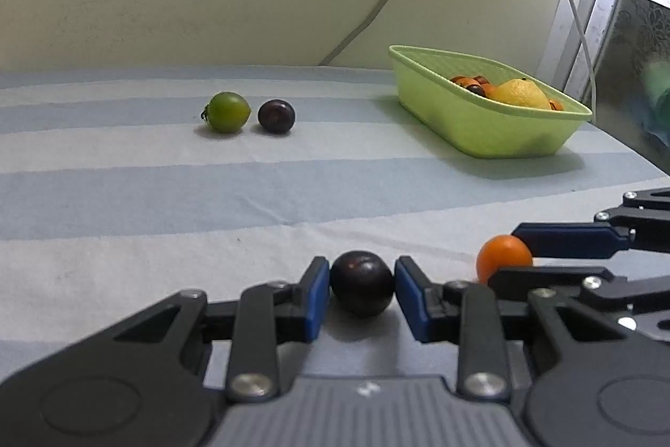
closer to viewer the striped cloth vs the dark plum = dark plum
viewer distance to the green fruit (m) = 0.26
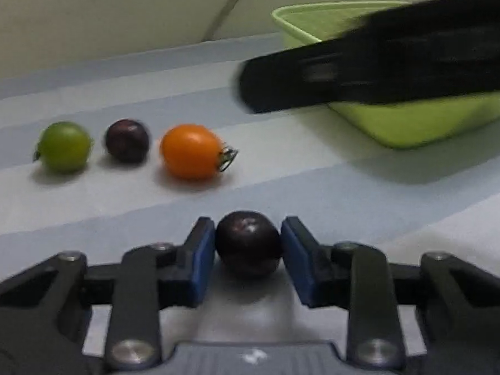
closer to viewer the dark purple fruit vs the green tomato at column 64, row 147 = dark purple fruit
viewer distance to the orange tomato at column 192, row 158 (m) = 0.21
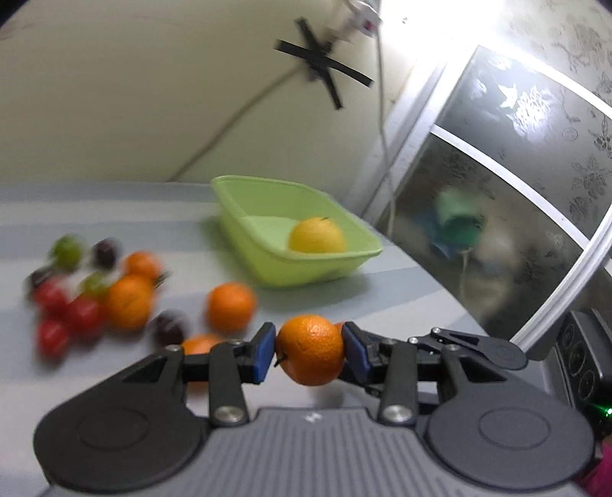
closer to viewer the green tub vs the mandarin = mandarin
